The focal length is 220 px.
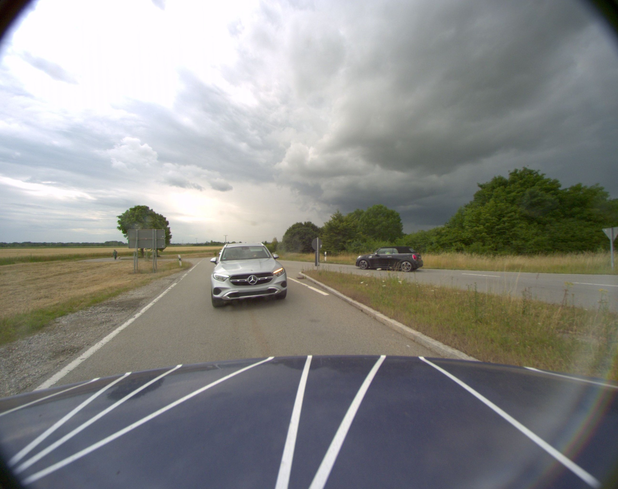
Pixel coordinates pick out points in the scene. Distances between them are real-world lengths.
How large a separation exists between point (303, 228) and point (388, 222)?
1959cm

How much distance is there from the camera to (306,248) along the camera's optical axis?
4520 centimetres

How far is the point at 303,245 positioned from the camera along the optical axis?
44.6 meters

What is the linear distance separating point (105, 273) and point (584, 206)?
4176cm

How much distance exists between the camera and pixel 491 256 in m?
21.6

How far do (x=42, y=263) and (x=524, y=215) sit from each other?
52.4 metres

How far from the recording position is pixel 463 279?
9888mm

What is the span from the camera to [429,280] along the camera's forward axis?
31.0ft

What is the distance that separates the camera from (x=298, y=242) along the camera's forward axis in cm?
4552

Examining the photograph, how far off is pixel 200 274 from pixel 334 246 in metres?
20.8

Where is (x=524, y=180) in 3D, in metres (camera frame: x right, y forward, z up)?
(23.26, 23.55, 7.20)

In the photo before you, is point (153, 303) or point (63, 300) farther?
point (63, 300)

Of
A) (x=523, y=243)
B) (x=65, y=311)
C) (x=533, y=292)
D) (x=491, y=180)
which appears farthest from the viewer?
(x=491, y=180)

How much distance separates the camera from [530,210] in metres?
22.2

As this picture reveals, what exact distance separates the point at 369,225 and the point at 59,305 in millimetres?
31665

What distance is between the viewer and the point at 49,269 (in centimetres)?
1707

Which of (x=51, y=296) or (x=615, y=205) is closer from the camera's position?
(x=51, y=296)

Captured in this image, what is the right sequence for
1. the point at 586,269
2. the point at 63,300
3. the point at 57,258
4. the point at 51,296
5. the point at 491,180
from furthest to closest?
the point at 57,258 > the point at 491,180 > the point at 586,269 > the point at 51,296 > the point at 63,300

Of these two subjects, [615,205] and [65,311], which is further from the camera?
[615,205]

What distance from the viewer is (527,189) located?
23476 mm

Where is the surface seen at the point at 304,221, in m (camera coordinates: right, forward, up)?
(-1.58, 56.33, 6.60)

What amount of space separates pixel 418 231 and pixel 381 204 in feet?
30.2

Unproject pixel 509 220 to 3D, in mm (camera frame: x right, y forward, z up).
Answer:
(20425, 22190, 2643)
